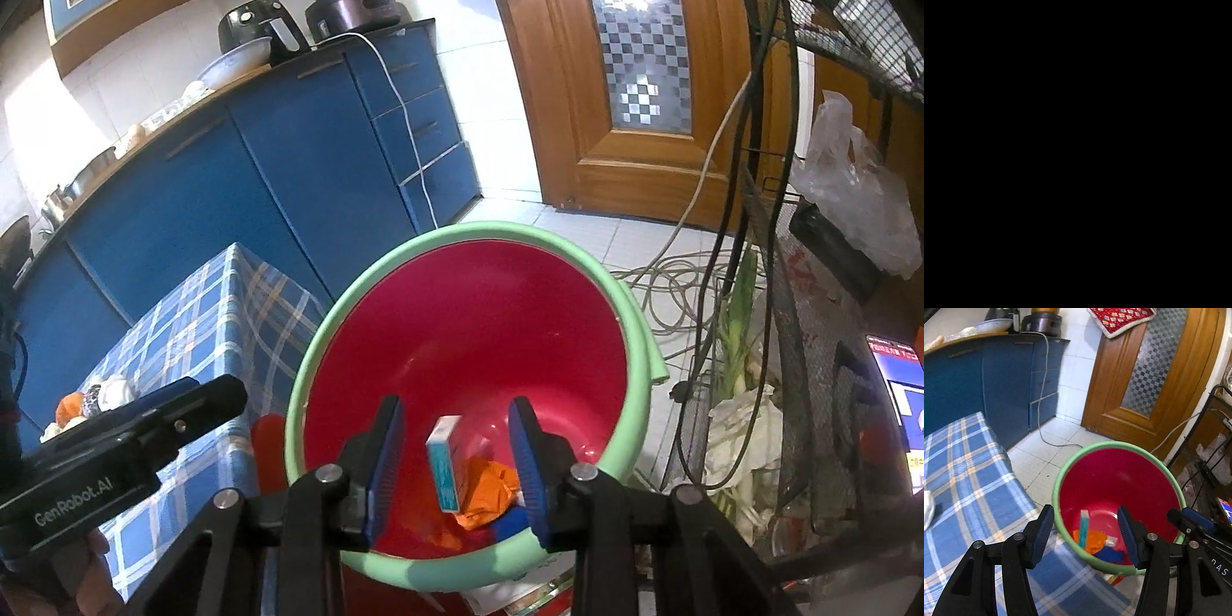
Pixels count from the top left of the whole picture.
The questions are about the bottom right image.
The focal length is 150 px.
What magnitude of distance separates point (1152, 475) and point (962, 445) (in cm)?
40.5

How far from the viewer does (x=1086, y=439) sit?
1251mm

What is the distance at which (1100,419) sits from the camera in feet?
3.983

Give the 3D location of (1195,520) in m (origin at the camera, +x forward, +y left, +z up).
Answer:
(0.108, -0.124, -0.061)

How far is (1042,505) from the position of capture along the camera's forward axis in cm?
76.1

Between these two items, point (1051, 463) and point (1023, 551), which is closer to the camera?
point (1023, 551)

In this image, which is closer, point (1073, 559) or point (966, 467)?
point (1073, 559)

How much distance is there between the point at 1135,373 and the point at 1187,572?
45.42 inches

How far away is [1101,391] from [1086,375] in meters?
0.208

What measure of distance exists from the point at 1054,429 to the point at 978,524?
121.5cm

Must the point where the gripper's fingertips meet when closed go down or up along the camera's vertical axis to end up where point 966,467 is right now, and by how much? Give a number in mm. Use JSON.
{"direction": "up", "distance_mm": 36}

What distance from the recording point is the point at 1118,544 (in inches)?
14.32

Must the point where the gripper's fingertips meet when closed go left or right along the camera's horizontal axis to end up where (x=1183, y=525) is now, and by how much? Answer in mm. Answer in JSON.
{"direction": "right", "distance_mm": 105}

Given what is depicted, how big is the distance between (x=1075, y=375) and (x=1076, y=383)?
7.2 centimetres

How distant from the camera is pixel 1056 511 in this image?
0.204 metres

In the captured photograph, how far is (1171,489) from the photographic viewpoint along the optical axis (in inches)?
9.97

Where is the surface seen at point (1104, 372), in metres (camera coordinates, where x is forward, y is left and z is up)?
(0.941, -0.190, 0.675)

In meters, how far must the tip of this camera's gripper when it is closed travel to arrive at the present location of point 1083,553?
0.083

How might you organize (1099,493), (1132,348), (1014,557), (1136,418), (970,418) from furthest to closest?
1. (1136,418)
2. (1132,348)
3. (1099,493)
4. (970,418)
5. (1014,557)

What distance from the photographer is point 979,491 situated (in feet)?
0.531

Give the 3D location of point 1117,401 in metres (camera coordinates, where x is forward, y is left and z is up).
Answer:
(1.063, -0.304, 0.480)

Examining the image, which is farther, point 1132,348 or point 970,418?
point 1132,348

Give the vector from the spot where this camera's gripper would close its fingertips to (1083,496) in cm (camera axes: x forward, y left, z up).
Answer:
(25.9, -0.6, -5.0)

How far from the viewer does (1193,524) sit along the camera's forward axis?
10.6cm

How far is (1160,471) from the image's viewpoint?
278 mm

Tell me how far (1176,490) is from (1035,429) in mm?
1188

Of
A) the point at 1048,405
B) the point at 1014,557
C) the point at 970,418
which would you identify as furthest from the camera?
the point at 1048,405
